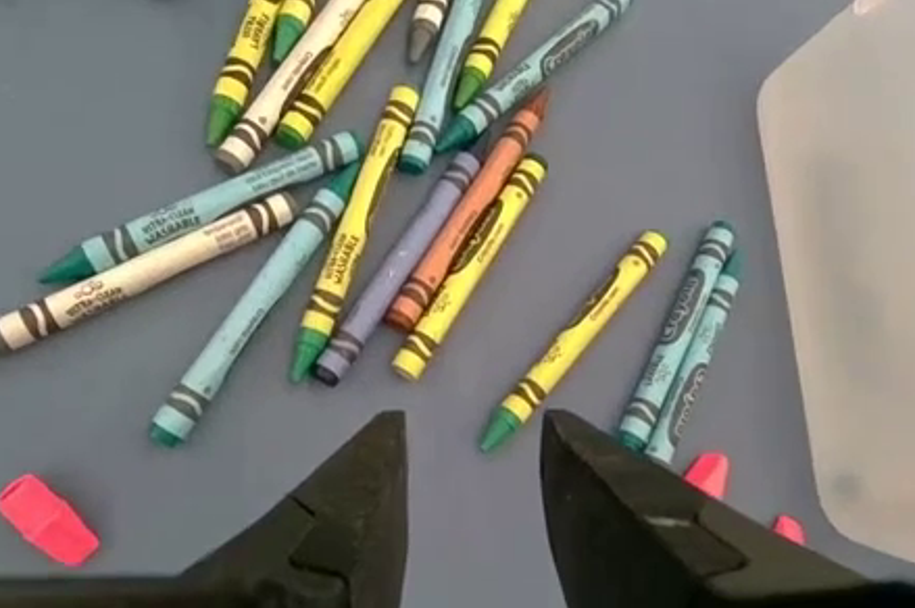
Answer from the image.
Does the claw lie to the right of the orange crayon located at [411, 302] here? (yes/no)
Yes
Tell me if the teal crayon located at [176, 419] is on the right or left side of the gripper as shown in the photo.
Left
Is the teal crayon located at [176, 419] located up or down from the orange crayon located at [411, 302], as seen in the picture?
Down
